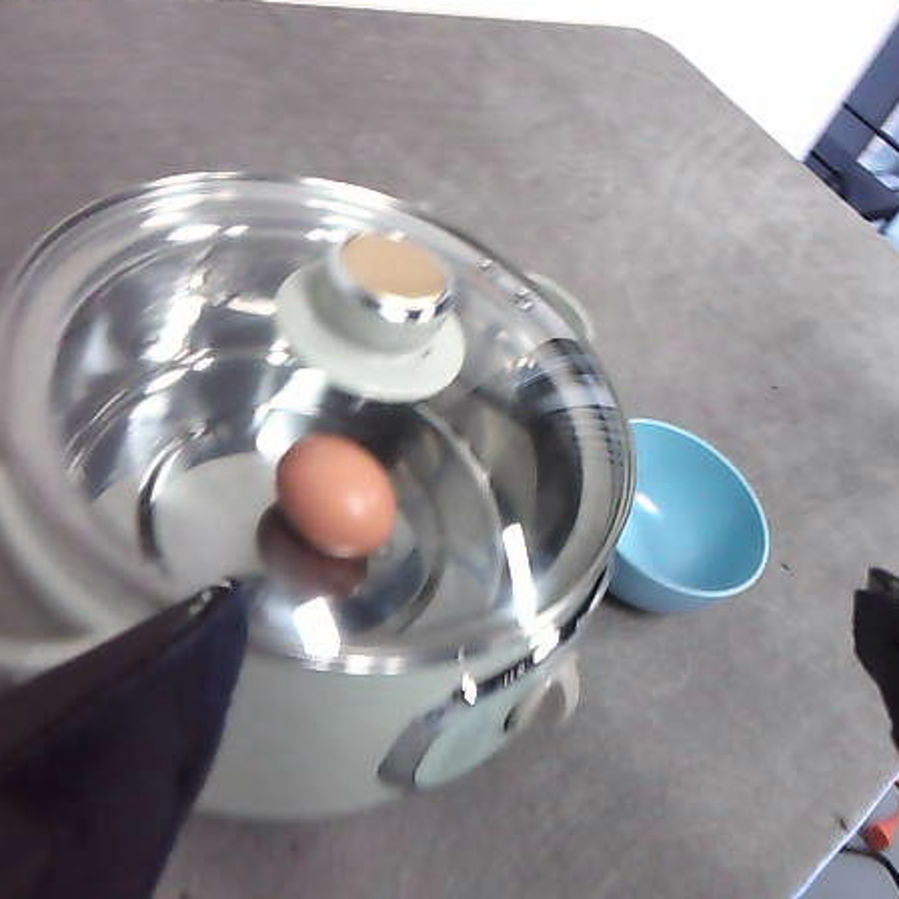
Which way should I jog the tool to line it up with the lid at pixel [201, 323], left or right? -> My answer: left.
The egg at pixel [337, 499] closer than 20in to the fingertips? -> Yes.
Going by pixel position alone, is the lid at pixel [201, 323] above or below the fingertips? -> In the image, the lid at pixel [201, 323] is above the fingertips.
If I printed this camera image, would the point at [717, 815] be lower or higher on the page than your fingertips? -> The point at [717, 815] is lower in the camera image.
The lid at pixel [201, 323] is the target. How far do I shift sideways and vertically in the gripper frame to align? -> It's 6.0in left and 1.1in down.
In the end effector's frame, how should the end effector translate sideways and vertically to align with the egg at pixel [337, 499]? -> It's 3.8in left and 4.0in down.
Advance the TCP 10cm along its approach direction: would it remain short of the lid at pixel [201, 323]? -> Yes.
